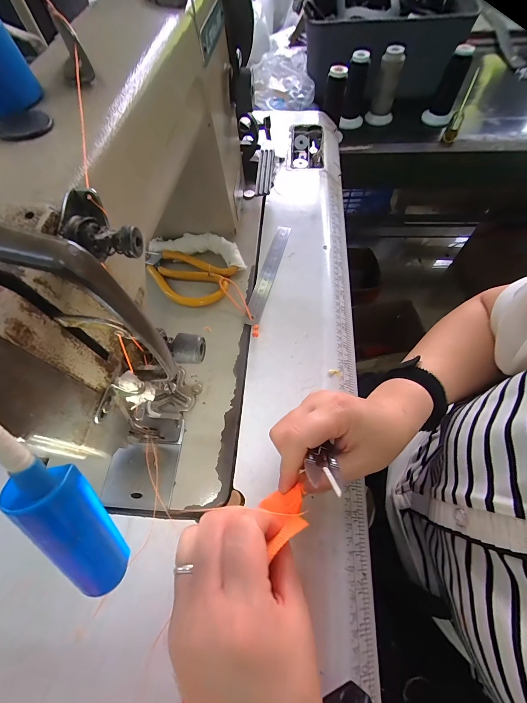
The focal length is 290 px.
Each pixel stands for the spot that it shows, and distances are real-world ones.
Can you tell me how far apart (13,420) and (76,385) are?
0.095 ft

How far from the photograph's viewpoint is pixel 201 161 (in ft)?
1.039

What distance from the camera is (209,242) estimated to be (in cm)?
38.3

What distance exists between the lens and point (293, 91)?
0.669 metres

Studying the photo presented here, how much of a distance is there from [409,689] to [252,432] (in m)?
0.346

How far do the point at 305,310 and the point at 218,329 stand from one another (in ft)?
0.354

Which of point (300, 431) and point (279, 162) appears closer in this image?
point (300, 431)

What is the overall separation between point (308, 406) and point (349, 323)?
0.181 m

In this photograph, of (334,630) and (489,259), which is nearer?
(334,630)

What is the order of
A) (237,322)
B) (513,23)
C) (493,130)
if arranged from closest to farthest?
1. (237,322)
2. (493,130)
3. (513,23)

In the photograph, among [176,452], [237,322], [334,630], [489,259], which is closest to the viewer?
[334,630]

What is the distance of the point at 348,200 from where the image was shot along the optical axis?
4.623 ft

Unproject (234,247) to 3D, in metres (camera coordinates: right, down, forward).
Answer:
(-0.038, -0.137, 0.378)

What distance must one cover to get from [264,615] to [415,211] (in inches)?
72.04

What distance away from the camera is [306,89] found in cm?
62.9

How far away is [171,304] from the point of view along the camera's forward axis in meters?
0.351

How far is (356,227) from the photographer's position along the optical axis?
134.7cm

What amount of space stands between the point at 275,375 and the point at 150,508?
168 millimetres

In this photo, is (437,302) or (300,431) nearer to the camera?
(300,431)

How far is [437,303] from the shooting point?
1.350m

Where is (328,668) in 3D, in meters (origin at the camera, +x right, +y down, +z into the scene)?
(0.046, 0.223, 0.202)

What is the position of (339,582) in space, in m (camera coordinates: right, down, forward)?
(0.060, 0.183, 0.228)

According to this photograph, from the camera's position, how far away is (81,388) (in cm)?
12.7
